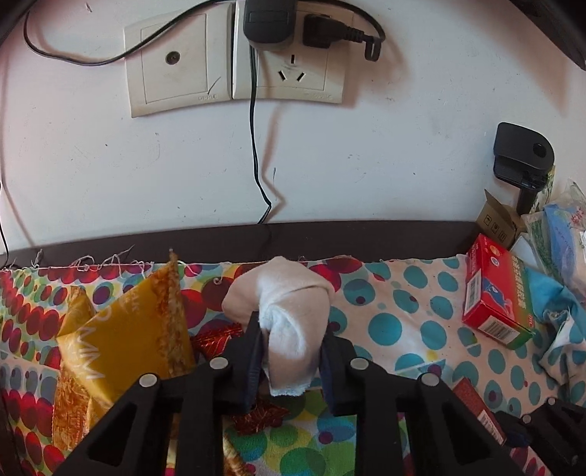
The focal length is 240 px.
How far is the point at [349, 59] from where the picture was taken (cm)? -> 14.2 centimeters
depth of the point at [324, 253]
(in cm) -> 20.6 centimeters
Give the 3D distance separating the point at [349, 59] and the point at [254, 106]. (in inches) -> 3.4 inches
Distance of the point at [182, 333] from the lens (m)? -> 0.097 meters
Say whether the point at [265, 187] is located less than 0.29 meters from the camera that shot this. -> yep
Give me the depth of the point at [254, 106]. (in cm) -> 16.3 centimeters
